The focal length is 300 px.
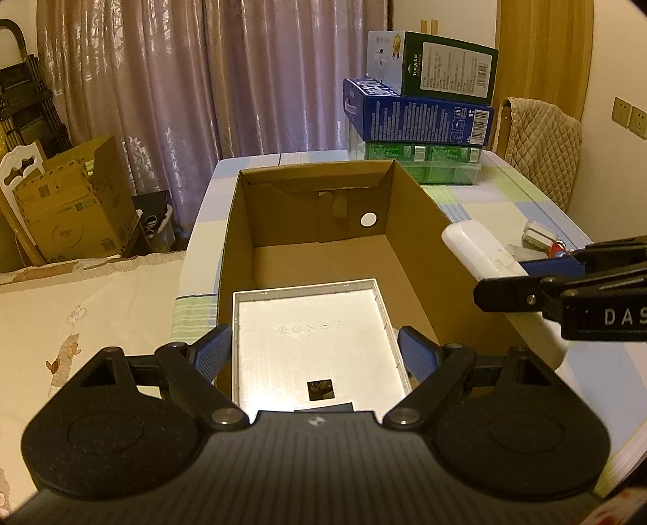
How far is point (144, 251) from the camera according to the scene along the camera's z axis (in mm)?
1208

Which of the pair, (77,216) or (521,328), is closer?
(521,328)

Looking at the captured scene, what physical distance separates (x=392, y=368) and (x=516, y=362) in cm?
7.4

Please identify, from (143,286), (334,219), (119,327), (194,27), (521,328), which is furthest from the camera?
(194,27)

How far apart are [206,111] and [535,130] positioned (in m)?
1.411

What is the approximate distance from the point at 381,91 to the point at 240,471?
594 mm

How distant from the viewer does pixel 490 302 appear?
0.467 ft

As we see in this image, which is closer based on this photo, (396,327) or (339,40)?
(396,327)

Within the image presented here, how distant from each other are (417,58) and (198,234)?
1.604 ft

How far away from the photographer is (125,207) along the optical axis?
1021 millimetres

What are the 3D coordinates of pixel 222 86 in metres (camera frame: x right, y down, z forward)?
(-0.439, -0.790, 1.195)

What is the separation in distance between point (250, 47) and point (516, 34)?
1.117 meters

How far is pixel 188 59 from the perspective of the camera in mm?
1130

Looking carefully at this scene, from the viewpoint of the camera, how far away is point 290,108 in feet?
4.561

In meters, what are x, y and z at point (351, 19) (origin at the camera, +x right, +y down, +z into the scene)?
(0.165, -1.149, 1.125)

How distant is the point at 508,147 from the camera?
2.338ft

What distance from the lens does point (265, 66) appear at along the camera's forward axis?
1.245m

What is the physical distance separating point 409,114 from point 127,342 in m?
0.803

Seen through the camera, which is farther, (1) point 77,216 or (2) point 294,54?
(2) point 294,54

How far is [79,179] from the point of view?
0.734m

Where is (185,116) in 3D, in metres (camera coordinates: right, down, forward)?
(-0.670, -0.716, 1.320)

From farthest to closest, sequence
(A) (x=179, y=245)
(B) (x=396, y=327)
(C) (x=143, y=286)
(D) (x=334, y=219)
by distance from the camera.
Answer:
1. (A) (x=179, y=245)
2. (C) (x=143, y=286)
3. (D) (x=334, y=219)
4. (B) (x=396, y=327)

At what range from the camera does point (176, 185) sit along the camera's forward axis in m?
1.548
